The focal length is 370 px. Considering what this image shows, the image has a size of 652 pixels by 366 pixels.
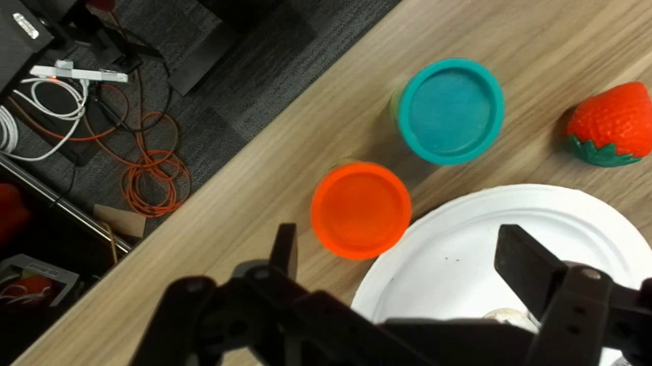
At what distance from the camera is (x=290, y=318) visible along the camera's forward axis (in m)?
0.091

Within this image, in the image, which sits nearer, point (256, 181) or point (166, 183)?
point (256, 181)

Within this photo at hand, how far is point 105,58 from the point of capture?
0.363m

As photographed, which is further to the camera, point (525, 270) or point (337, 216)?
point (337, 216)

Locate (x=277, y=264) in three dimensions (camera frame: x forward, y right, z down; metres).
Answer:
(0.125, -0.017, 0.026)

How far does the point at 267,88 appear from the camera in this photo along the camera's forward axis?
49.49 inches

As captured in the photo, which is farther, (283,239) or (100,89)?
(100,89)

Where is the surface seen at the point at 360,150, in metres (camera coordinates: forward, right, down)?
(0.237, 0.021, -0.022)

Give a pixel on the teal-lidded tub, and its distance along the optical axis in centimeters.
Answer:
[451,112], 18.4 centimeters

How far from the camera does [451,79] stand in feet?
0.586

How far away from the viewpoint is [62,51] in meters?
0.293

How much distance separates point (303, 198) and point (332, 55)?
108.8 centimetres

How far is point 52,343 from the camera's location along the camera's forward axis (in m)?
0.257

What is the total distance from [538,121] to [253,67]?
1.124 metres

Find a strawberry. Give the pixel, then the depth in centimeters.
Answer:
(614, 124), 20.2 centimeters

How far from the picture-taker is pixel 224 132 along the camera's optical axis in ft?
4.229

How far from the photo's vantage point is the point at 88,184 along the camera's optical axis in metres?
1.307

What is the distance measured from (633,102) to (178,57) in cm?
126.1

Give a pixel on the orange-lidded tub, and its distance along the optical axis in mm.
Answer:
(360, 210), 193 mm

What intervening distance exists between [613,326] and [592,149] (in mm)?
135
